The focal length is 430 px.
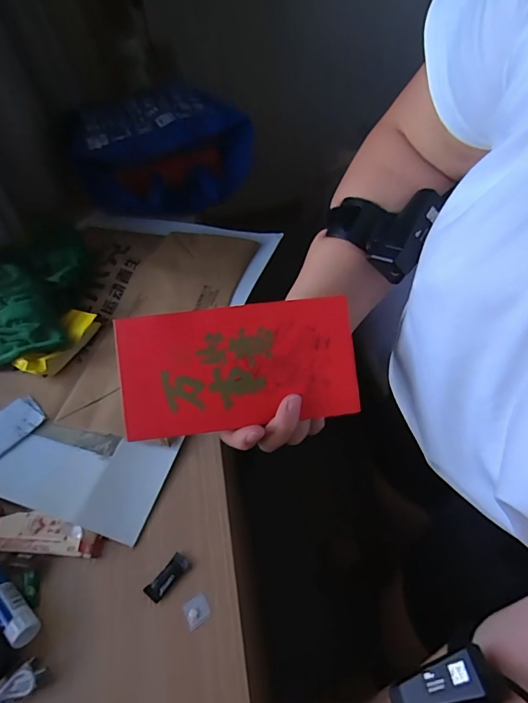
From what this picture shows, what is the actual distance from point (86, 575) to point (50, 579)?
0.112 ft

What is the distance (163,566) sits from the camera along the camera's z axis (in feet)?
1.315

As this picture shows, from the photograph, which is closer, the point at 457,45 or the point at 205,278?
the point at 457,45

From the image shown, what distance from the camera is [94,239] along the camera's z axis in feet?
2.277

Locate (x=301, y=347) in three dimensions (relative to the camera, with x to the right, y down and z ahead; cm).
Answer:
(2.9, -0.3, 32.0)

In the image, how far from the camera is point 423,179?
0.330 metres

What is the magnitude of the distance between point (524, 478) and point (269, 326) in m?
0.184

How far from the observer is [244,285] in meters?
0.614

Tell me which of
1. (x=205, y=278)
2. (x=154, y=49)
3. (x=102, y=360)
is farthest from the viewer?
(x=154, y=49)

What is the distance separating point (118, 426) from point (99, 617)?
186 millimetres

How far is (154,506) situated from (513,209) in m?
0.399

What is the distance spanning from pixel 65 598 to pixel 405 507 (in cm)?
47.3

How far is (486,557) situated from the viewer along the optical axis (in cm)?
46.5

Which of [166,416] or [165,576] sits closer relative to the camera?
[166,416]

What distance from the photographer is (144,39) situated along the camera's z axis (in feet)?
3.700

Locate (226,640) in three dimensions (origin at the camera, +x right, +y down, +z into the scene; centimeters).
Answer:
(-3.2, 24.9, 36.7)

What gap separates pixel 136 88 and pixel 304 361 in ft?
4.278

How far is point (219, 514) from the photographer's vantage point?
0.429m

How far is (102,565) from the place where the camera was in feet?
1.336

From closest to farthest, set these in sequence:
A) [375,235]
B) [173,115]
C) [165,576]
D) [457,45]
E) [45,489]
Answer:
[457,45] → [375,235] → [165,576] → [45,489] → [173,115]

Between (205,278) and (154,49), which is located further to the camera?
(154,49)

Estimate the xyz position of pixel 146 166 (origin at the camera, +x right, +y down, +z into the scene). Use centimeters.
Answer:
(-20.2, -32.0, 73.3)

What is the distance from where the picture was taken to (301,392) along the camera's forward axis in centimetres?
32.0
